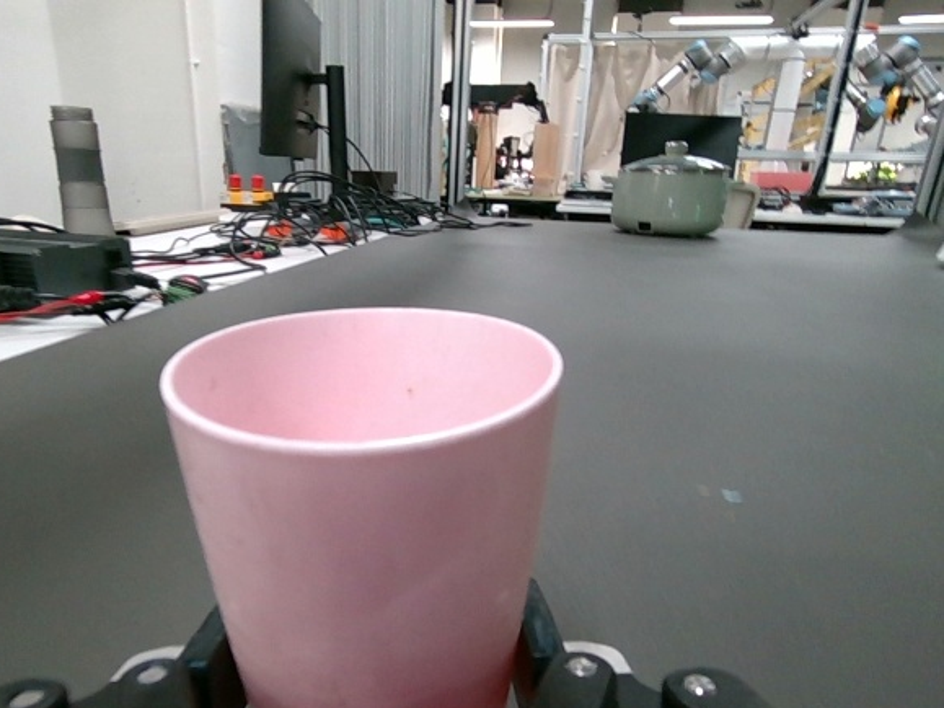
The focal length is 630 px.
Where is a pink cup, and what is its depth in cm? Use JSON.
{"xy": [362, 449], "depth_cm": 8.1}
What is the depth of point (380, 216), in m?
1.413
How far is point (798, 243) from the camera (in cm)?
130.9
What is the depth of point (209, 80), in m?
2.392
